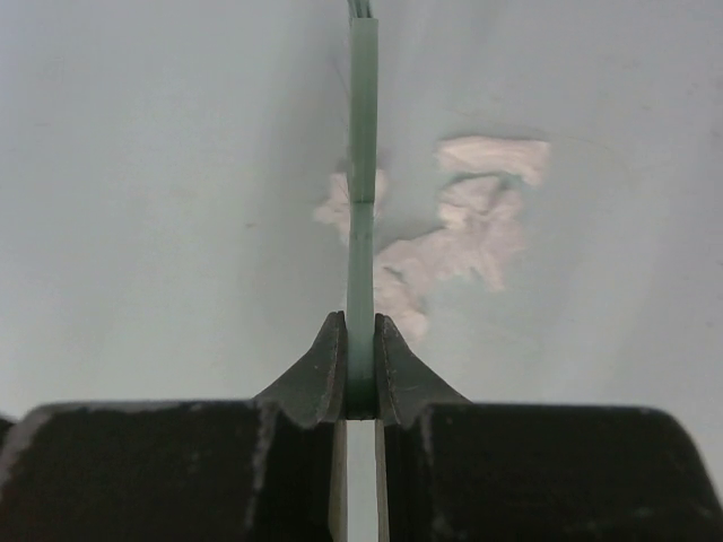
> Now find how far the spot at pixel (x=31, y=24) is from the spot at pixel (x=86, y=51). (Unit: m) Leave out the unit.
0.056
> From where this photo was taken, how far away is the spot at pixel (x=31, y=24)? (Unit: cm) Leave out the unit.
39.0
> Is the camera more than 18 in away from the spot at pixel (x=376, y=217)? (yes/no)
no
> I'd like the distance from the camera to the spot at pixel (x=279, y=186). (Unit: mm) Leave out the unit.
378
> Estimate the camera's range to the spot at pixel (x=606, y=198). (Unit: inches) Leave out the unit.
13.9
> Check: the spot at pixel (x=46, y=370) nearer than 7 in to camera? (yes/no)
no
